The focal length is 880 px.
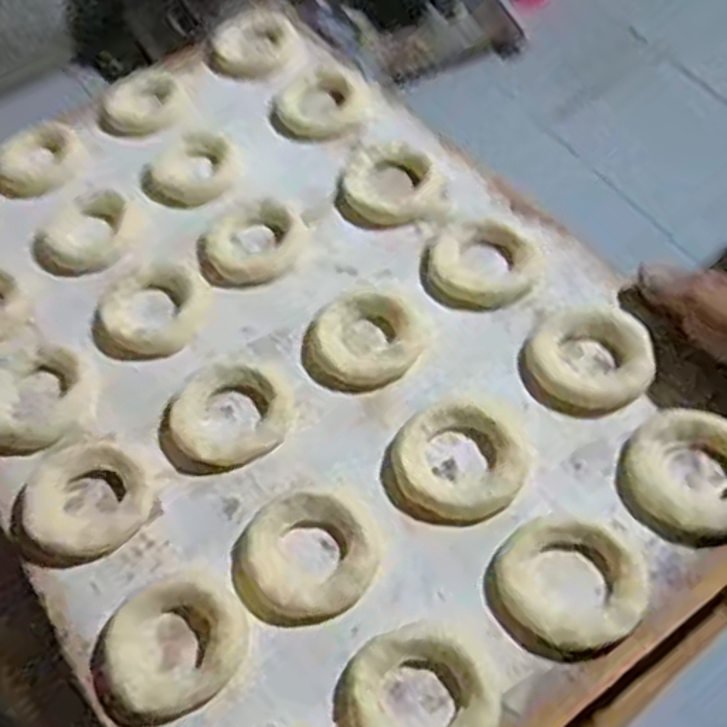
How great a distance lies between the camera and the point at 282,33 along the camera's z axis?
765 millimetres

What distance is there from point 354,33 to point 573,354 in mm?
1538

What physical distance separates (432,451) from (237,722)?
0.18 metres

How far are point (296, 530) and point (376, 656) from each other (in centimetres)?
8.4

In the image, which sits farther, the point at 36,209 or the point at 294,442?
the point at 36,209

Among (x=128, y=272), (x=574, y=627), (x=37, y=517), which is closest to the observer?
(x=574, y=627)

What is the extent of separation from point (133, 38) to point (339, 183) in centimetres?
141.1

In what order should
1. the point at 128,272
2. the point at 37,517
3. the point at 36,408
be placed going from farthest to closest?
1. the point at 128,272
2. the point at 36,408
3. the point at 37,517

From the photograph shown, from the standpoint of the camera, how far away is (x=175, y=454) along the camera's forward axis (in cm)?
53.7

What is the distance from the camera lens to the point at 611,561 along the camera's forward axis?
18.97 inches

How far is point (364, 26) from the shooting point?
199.7 centimetres

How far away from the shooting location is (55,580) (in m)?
0.50

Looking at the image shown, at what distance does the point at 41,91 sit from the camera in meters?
1.92

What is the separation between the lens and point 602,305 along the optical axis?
22.23 inches

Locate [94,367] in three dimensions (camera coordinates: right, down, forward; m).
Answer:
(-0.178, 0.003, 0.577)

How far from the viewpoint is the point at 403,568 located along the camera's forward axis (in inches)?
19.40

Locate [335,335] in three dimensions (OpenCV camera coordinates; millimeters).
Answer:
(-18, -18, 574)

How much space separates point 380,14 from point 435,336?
1641mm

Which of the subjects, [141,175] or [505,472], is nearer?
[505,472]

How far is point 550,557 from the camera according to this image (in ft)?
1.60

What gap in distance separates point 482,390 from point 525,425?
0.113ft

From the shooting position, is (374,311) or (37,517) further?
(374,311)

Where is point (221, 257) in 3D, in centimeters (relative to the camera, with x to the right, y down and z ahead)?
(-10.0, -7.5, 62.1)
